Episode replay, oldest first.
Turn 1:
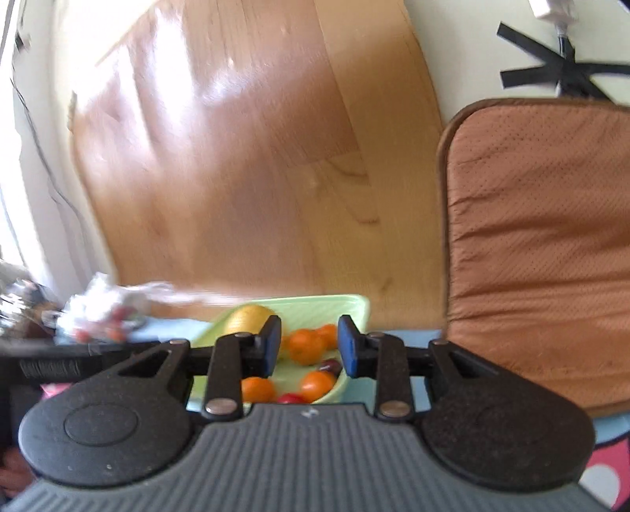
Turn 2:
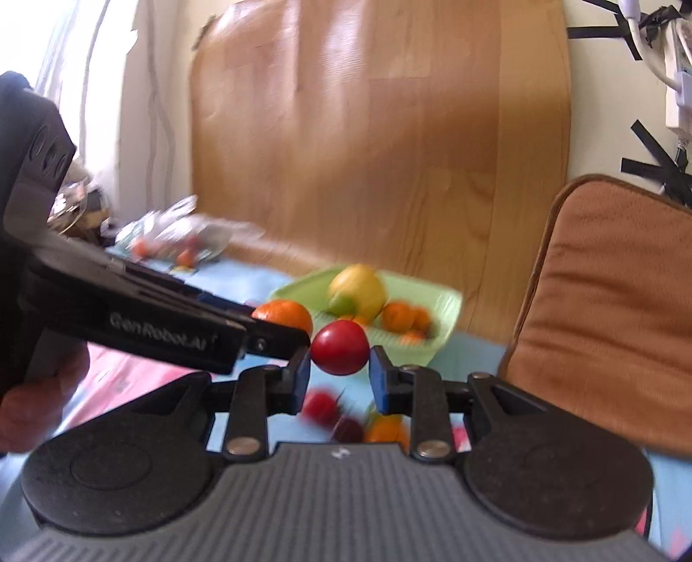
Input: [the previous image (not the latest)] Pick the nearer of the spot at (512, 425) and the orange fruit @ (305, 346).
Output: spot at (512, 425)
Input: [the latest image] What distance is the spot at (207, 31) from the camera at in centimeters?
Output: 54.3
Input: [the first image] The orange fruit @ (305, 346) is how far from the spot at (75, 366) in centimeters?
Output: 21.3
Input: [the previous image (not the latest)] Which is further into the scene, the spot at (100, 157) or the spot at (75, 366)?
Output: spot at (100, 157)
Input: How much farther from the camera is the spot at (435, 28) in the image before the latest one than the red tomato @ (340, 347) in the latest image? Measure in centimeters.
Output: 6.4
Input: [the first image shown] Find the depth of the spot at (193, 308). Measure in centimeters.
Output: 47.8
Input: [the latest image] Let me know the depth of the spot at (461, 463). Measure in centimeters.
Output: 5.1
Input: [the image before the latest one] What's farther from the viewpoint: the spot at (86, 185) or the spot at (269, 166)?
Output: spot at (86, 185)
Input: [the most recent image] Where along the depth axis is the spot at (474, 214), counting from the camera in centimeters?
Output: 37.3
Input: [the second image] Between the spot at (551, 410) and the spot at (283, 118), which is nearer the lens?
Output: spot at (551, 410)
